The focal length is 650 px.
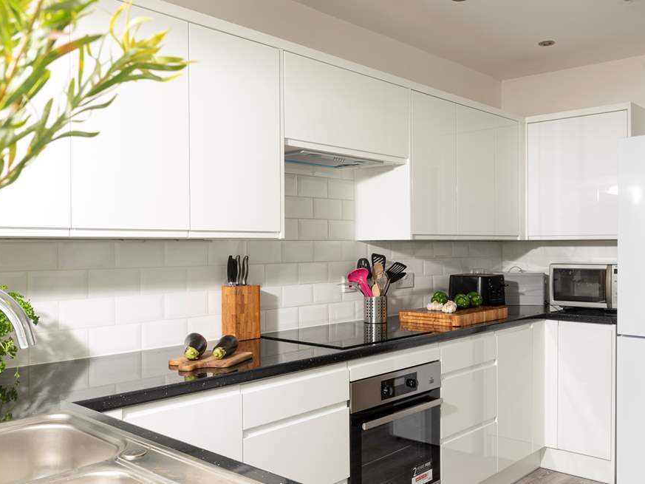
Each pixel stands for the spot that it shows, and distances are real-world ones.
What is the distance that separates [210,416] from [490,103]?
11.1 ft

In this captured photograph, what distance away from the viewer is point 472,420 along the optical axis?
3.24 meters

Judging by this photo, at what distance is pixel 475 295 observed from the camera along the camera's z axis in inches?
146

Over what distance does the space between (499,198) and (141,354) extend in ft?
8.03

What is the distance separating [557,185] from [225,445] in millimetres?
2884

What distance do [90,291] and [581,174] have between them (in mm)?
2983

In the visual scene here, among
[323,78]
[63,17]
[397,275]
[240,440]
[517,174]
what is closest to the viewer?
[63,17]

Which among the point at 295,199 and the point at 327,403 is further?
the point at 295,199

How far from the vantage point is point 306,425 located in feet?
7.79

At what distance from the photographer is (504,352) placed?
11.4 ft

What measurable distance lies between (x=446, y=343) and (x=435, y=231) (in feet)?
2.35

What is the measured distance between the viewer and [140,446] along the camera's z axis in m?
1.14

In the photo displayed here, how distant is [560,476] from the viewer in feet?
12.3

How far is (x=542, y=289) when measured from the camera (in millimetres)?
4248

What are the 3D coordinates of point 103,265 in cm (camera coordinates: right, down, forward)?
(-83, 9, 251)

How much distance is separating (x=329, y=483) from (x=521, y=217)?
2464mm

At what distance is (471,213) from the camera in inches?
149

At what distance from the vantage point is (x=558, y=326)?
12.4 ft

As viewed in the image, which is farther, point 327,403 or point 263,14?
point 263,14

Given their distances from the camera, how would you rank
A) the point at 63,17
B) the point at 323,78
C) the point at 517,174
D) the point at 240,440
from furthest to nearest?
the point at 517,174 > the point at 323,78 > the point at 240,440 > the point at 63,17

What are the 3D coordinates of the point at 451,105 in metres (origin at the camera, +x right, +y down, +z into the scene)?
(0.73, -0.77, 3.62)

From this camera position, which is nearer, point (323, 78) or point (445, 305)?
point (323, 78)

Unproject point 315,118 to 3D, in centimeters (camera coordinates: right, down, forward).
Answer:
(-3, -53, 282)
